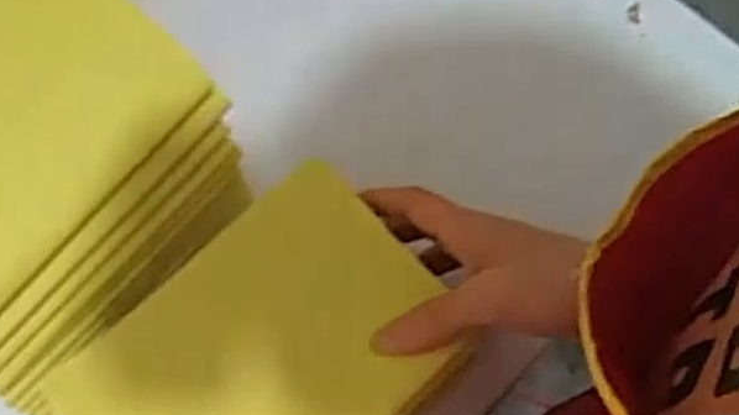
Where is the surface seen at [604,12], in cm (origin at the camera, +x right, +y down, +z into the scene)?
(13.6, -11.2, 59.1)

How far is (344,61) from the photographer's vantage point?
1.907 feet

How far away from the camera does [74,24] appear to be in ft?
1.35

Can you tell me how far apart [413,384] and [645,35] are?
0.28 meters

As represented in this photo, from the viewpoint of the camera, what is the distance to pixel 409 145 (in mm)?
585

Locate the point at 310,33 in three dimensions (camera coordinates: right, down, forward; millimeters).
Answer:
(-35, -101, 580)

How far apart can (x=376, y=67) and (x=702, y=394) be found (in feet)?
1.21

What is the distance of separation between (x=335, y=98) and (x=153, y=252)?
0.593 feet

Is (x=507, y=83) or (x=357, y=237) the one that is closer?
(x=357, y=237)

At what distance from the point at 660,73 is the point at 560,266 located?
21.0 cm

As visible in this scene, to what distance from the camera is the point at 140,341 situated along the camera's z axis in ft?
1.33

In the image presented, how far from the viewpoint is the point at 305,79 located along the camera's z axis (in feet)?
1.90

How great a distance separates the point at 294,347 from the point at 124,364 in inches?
2.92

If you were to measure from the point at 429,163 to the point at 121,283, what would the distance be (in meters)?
0.22

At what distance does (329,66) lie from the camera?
581 millimetres

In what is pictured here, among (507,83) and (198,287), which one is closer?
(198,287)

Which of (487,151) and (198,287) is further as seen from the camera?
(487,151)

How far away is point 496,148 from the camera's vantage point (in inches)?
22.87

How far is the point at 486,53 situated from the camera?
57.6 cm

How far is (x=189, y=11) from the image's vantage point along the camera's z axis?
0.57 metres

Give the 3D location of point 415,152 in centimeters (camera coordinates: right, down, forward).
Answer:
(2.7, -3.2, 58.6)
